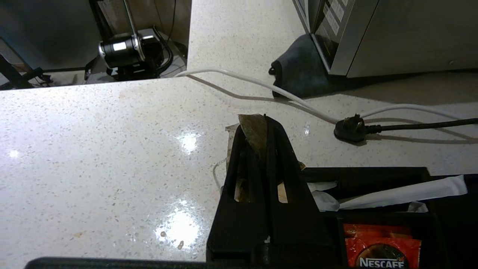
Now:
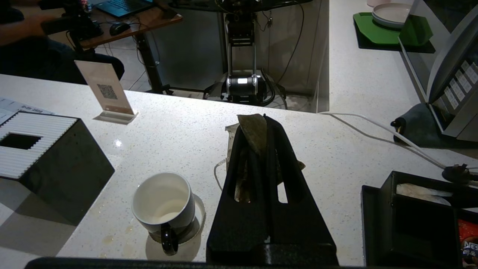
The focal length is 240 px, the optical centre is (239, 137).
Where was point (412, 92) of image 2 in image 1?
[296, 21]
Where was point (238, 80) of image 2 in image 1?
[114, 47]
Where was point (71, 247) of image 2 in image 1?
out of view
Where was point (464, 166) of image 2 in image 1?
[357, 116]
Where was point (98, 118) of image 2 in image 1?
out of view
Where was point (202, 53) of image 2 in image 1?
[65, 18]
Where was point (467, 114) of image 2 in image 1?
[351, 39]
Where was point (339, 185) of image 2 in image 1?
[193, 190]
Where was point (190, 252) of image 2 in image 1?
out of view
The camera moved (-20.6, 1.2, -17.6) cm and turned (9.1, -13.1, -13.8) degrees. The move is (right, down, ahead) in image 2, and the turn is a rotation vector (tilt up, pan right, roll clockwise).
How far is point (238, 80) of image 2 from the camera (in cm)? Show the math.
In image 1: (114, 47)
Lens distortion: small
Without the rotation = (114, 47) rotated by (-9.1, 13.1, 13.8) degrees = (198, 76)
Shift in x = 198 - 238 = -40 px
Pixels from centre = 198 - 239 = -41 px
Depth = (focal length * move right - pixels from centre * move ahead) / shift = (240 * (-20.6) - (-41) * (-17.6)) / (-40) = (-4944 - 721.6) / (-40) = -5665.6 / (-40) = 141.6 cm
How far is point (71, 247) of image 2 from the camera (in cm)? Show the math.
In image 1: out of view, so can't triangulate
Estimated depth ≈ 41.7 cm
